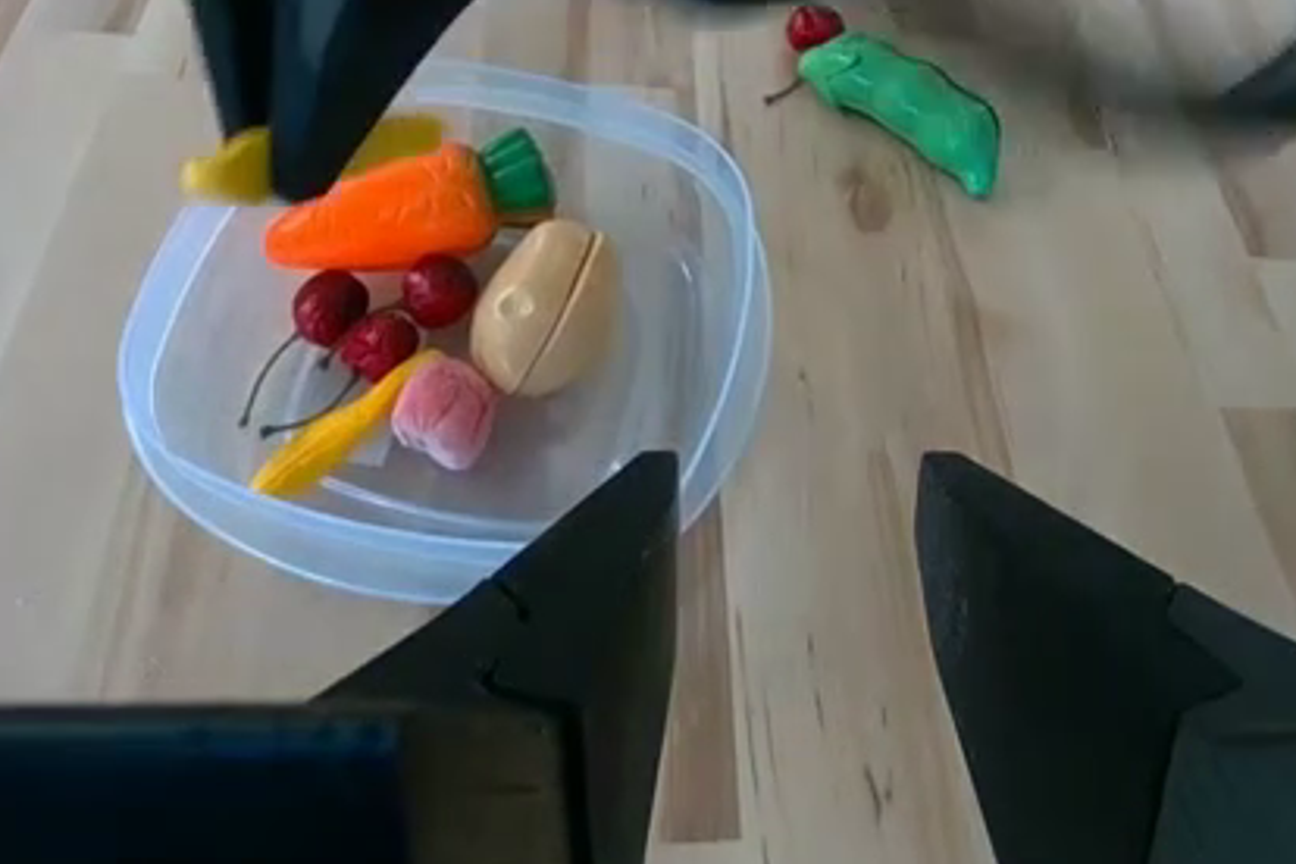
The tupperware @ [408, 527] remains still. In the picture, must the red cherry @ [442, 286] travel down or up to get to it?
Down

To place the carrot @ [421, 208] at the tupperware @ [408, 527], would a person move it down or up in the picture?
Down

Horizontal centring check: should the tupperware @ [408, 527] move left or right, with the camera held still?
Right

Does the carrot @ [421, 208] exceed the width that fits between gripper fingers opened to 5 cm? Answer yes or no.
No

